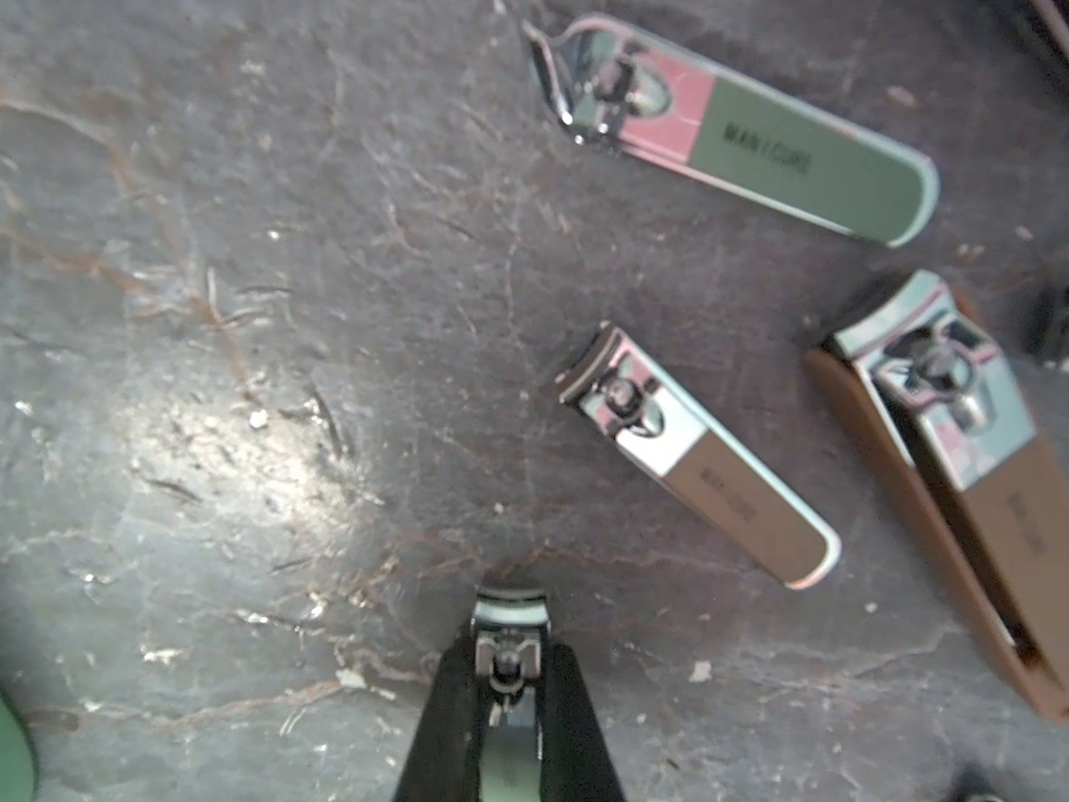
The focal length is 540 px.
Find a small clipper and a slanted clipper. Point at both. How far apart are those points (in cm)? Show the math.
Small clipper: pixel (630, 91), depth: about 6.7 cm
Slanted clipper: pixel (619, 386), depth: about 7.7 cm
Gap across the image: about 3.4 cm
Depth gap = 7.7 - 6.7 = 1.0 cm
Total distance = sqrt(gap across the image^2 + depth gap^2) = sqrt(3.4^2 + 1.0^2) = 3.5 cm
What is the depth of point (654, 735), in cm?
10.6
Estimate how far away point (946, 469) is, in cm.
7.6
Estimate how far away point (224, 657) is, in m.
0.099
